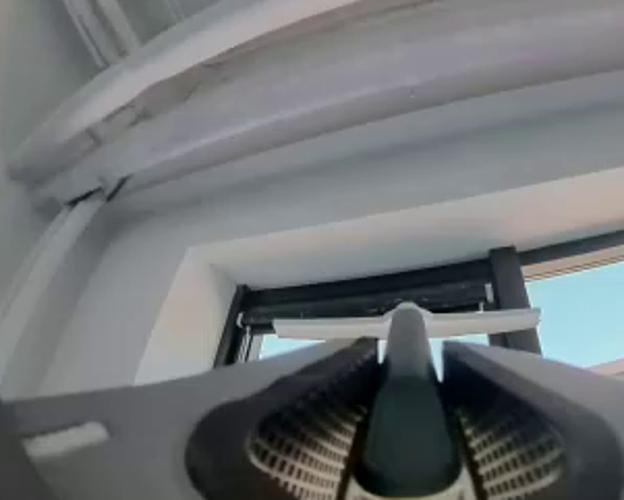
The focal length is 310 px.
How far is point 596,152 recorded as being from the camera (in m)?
0.458

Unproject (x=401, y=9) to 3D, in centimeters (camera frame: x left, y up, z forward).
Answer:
(-16.6, 51.8, 53.8)

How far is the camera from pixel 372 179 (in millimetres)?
738

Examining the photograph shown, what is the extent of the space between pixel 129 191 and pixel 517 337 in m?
1.382

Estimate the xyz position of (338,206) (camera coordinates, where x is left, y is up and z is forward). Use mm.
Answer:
(-62, 103, 750)

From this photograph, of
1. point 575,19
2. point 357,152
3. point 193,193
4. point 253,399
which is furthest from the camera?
point 193,193

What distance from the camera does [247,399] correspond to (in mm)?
74

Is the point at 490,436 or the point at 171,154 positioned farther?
the point at 171,154

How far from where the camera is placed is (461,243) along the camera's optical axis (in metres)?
0.743

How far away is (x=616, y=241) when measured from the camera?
583 millimetres

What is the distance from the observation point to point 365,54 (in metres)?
0.585

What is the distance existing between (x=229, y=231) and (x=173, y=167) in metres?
0.338

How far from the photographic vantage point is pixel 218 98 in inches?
30.08

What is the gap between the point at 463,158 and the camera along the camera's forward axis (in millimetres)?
629

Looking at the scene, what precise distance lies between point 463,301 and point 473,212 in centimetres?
24.9

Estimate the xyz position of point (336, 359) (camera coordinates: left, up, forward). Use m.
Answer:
(-0.007, -0.033, 0.096)

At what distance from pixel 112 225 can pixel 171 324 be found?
712 mm

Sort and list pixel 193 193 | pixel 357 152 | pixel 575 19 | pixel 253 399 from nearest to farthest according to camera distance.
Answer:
pixel 253 399 < pixel 575 19 < pixel 357 152 < pixel 193 193

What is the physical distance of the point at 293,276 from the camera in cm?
101.7

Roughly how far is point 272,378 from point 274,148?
86.7 centimetres

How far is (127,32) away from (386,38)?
0.677 metres

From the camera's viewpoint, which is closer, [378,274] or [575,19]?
[575,19]

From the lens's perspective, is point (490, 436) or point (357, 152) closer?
point (490, 436)
